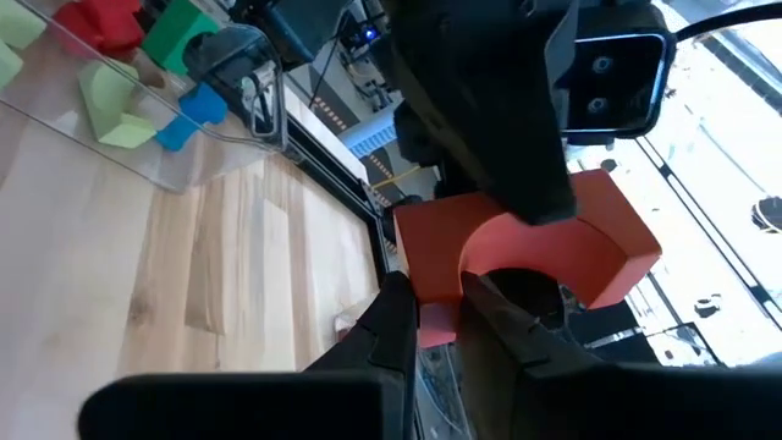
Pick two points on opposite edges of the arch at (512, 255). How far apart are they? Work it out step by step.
True size ≈ 6.0 cm
Endpoints: (411, 278), (646, 226)
Apparent size = √((646 - 411)² + (278 - 226)²) = 241 px
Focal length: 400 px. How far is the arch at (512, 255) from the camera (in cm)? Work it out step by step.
Depth = focal length · true size / apparent size = 400 · 6.0 / 241 = 10.0 cm
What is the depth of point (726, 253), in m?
3.294
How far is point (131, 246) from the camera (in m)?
0.294
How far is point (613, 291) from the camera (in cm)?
10.5
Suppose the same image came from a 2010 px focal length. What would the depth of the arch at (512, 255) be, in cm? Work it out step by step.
Depth = focal length · true size / apparent size = 2010 · 6.0 / 241 = 50.0 cm
